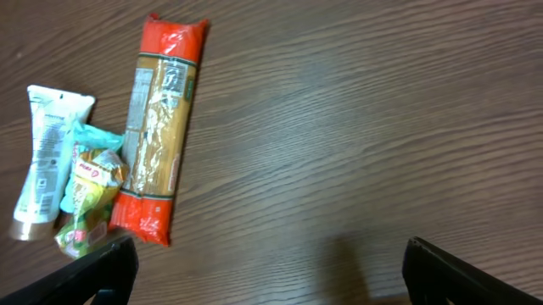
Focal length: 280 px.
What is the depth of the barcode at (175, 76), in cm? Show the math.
True span ≈ 4.2 cm
Endpoints: (171, 94), (178, 63)
Span in the image = √((178 − 171)² + (94 − 63)²) = 32 px
Distance = focal length × true span ÷ span in the image = 280 × 4.2 ÷ 32 = 36.8 cm
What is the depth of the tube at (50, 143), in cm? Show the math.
True span ≈ 20.9 cm
Endpoints: (32, 239), (61, 91)
Span in the image = √((61 − 32)² + (239 − 91)²) = 151 px
Distance = focal length × true span ÷ span in the image = 280 × 20.9 ÷ 151 = 38.8 cm
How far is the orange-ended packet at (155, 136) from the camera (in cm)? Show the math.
True span ≈ 27.7 cm
Endpoints: (138, 235), (175, 24)
Span in the image = √((175 − 138)² + (235 − 24)²) = 214 px
Distance = focal length × true span ÷ span in the image = 280 × 27.7 ÷ 214 = 36.2 cm
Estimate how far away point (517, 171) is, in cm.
31.0
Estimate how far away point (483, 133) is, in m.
0.318
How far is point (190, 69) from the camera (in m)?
0.362
